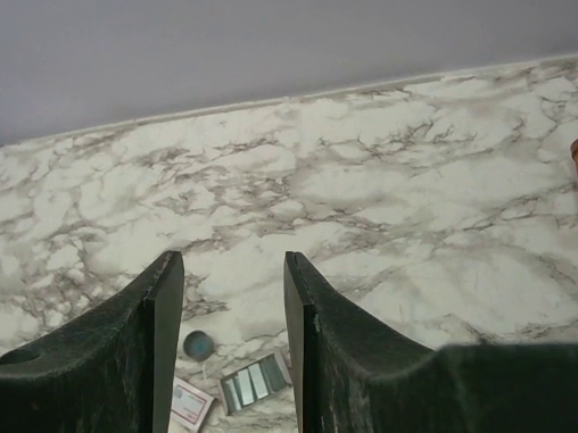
The range from the camera to the spot at x=471, y=13 is 608 mm.
From where the picture was taken, the spot at x=265, y=263 is about 605 mm away.
The 3D distance between the spot at x=259, y=135 and the spot at x=50, y=198 comes to 368 mm.
The spot at x=259, y=135 sits 723 mm from the camera.
Going straight from the spot at x=399, y=186 to the spot at x=563, y=255 covers 185 mm.
Depth comparison of the spot at x=50, y=198 and the spot at x=563, y=255: the farther is the spot at x=50, y=198.
Comparing the spot at x=399, y=186 with the spot at x=225, y=115, the nearer to the camera is the spot at x=399, y=186.
